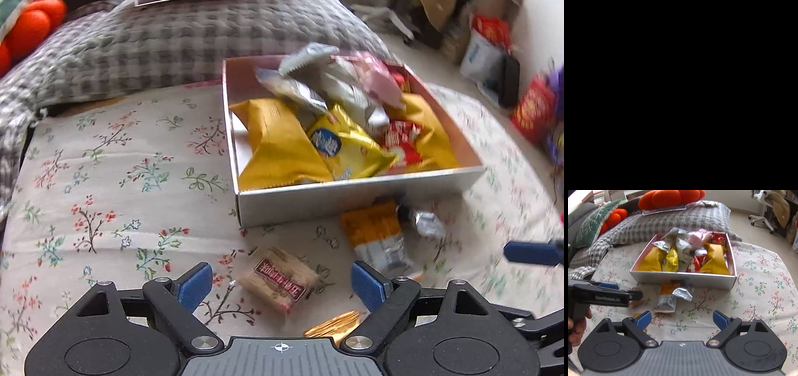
- What's the extra depth of the small silver pack at (683, 294) beyond pixel (722, 336) (centimeters)? Round it. Number only.
= 14
- Of the two, pixel (766, 247) and the grey checked blanket at (668, 223), which is closest to the camera?
= grey checked blanket at (668, 223)
- In three-dimensional space, how far apart are the white box at (683, 278) and the grey checked blanket at (668, 223) (centimeters)? Round it. Number only.
= 28
- What depth would a depth sensor at the camera report for the white box at (683, 278) (centimeters)? Round it. Number only.
= 23
- Depth-wise, which is further back, pixel (715, 221) or pixel (770, 317)?
= pixel (715, 221)
